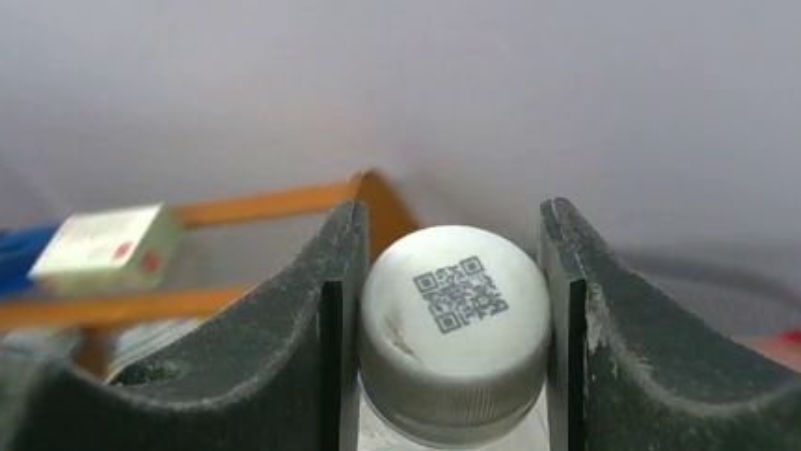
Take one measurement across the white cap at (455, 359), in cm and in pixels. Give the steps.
True size: about 3.4 cm
Edge pixels: (455, 226), (455, 446)
Size in pixels = 446 - 226 = 220 px
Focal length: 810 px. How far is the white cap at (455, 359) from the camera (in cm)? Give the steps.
Distance from the camera = focal length * true size / size in pixels = 810 * 3.4 / 220 = 12.5 cm
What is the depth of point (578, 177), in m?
0.522
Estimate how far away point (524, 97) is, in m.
0.475
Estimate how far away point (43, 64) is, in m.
0.622
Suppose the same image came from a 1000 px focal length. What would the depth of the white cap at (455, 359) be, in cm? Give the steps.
Distance from the camera = focal length * true size / size in pixels = 1000 * 3.4 / 220 = 15.5 cm
